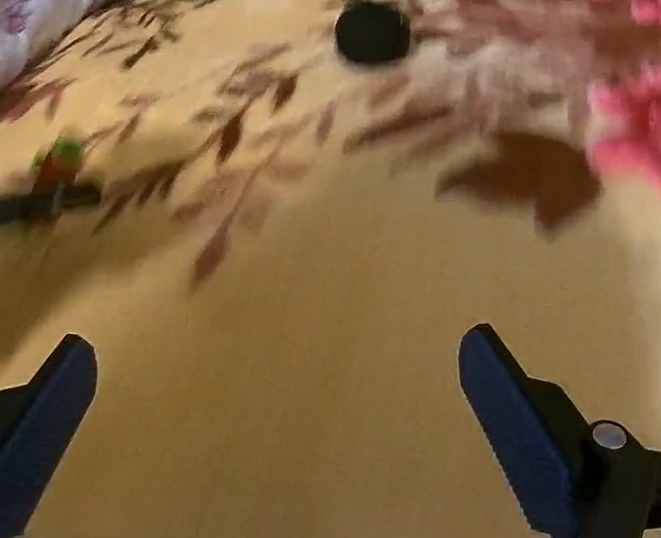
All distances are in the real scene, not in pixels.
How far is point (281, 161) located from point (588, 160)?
0.20 m

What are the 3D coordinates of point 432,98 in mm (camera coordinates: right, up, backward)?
(75, 120, -337)

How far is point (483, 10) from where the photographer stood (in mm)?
424

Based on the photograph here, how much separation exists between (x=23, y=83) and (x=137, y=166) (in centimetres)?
31.4

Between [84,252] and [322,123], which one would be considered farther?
[322,123]

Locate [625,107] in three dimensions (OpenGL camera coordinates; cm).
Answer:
(21.8, 10.7, -29.9)

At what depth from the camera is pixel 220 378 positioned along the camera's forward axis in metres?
0.20

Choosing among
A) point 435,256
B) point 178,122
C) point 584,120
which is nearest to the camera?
point 435,256

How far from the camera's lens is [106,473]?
170mm

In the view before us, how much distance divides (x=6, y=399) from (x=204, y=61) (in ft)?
1.40

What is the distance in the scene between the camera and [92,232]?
0.29 meters

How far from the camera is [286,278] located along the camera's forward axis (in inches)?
9.71

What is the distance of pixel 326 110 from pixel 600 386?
0.26m

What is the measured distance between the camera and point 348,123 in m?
0.34

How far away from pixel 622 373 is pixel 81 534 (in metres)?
0.23

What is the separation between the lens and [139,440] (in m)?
0.18

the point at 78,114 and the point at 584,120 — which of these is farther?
the point at 78,114

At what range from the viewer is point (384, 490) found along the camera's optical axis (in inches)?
6.25

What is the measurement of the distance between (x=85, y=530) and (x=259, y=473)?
78 millimetres

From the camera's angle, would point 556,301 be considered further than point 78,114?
No

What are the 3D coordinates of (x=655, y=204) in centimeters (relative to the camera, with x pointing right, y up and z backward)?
(19.3, 3.1, -24.5)

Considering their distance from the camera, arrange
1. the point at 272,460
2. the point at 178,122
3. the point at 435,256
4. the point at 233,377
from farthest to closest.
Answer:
1. the point at 178,122
2. the point at 435,256
3. the point at 233,377
4. the point at 272,460

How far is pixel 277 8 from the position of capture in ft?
1.62
